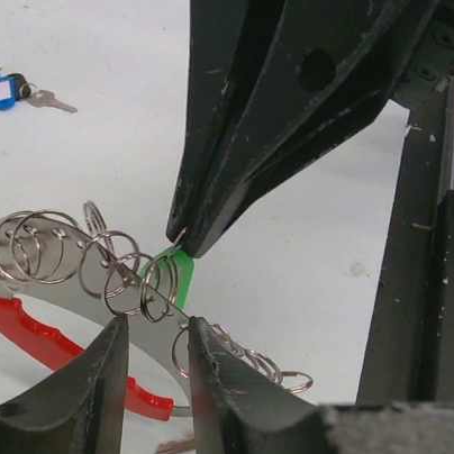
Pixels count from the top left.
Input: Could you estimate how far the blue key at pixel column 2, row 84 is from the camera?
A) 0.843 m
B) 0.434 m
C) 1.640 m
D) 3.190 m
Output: B
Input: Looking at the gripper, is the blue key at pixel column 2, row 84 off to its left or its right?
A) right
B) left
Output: B
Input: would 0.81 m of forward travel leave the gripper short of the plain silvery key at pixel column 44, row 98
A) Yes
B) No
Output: B
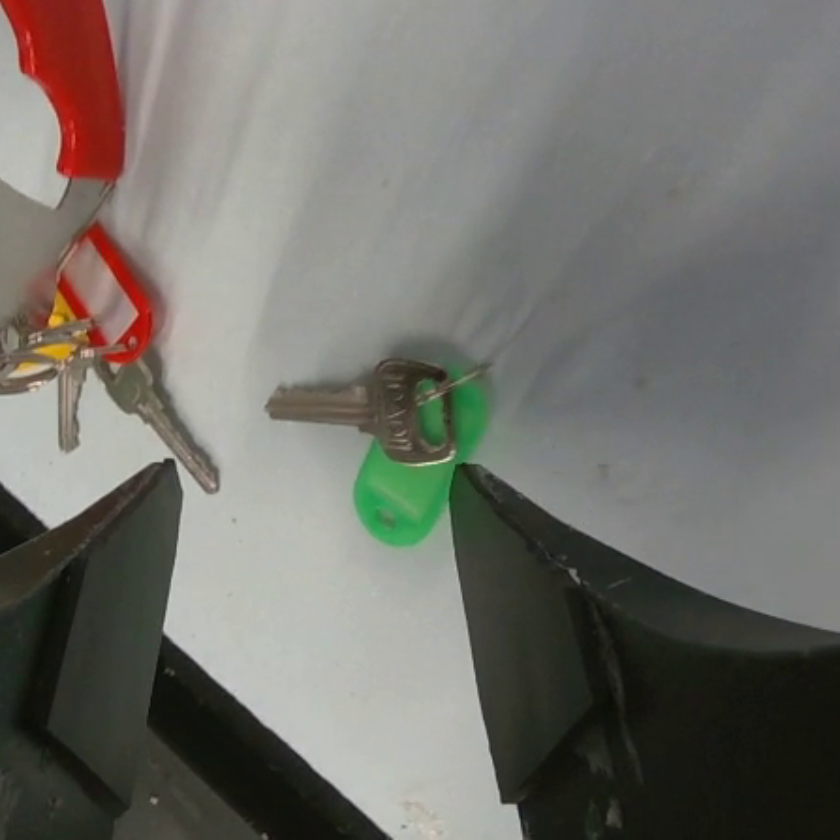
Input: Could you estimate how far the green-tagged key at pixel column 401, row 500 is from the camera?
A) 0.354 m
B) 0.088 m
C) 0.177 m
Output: C
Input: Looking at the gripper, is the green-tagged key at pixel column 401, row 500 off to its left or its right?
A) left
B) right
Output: B
